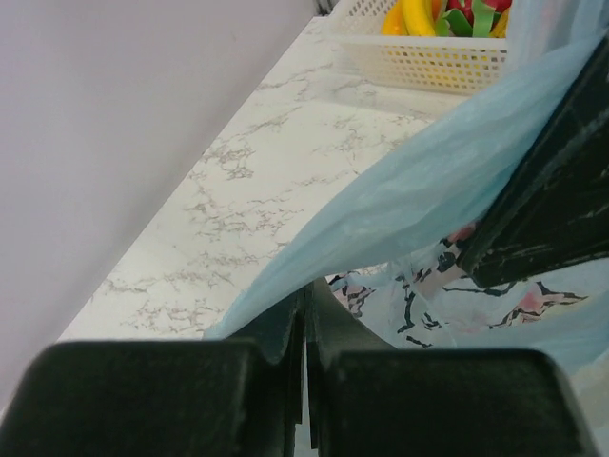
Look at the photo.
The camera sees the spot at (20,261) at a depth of 508 millimetres.
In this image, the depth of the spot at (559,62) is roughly 69 millimetres.
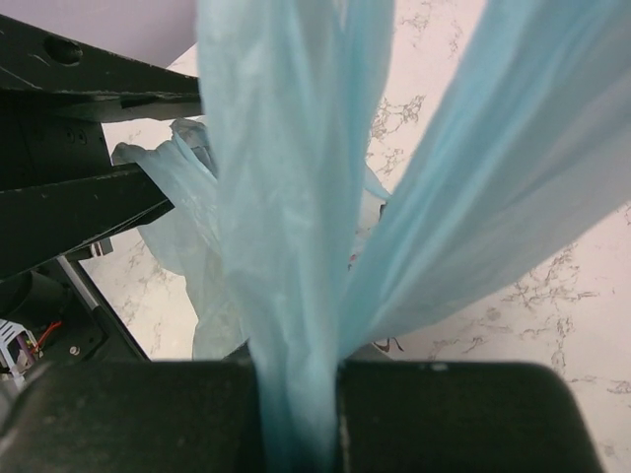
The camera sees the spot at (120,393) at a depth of 32 millimetres.
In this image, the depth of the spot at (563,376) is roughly 340 millimetres.
